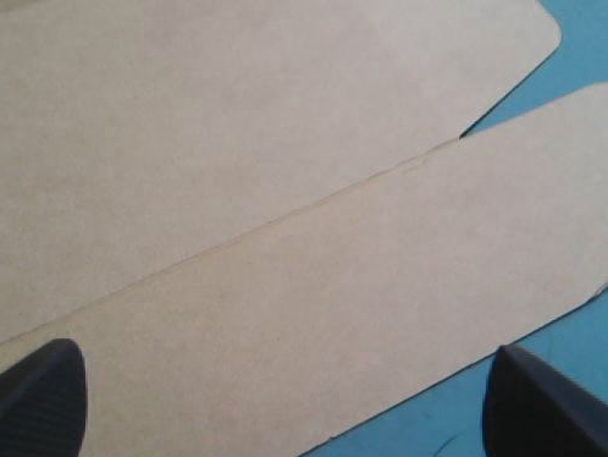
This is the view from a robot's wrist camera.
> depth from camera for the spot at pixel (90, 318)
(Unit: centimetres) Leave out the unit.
26.0
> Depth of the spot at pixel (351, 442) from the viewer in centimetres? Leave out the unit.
23.6
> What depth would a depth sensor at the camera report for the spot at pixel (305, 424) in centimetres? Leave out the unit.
23.8
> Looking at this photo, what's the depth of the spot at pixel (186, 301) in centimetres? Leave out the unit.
26.4
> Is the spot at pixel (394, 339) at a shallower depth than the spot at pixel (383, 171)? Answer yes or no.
Yes.
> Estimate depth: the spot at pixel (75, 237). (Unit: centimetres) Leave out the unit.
28.0
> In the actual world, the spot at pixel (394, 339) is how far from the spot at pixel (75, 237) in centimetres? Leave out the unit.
15.3
